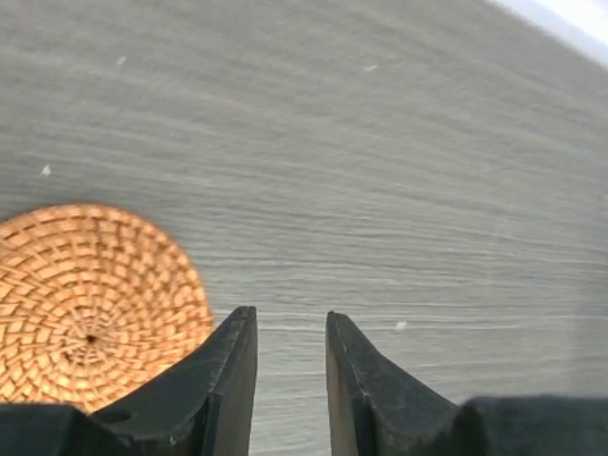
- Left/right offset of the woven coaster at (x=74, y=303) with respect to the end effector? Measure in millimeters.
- Estimate: 83 millimeters left.
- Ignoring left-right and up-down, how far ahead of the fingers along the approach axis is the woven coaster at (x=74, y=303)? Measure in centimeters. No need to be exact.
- Roughly 3 centimeters.
